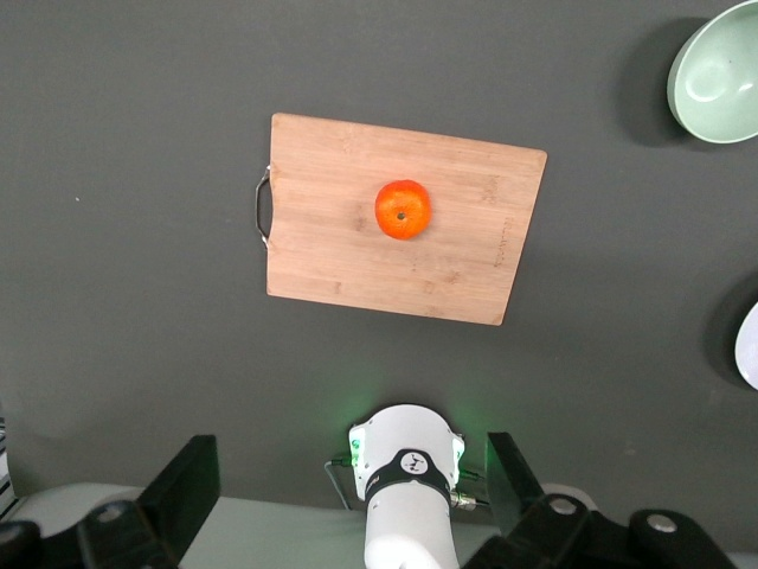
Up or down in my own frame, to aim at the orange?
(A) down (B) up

B

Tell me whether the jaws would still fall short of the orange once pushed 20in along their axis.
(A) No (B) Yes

A

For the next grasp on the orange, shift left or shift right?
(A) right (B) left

A

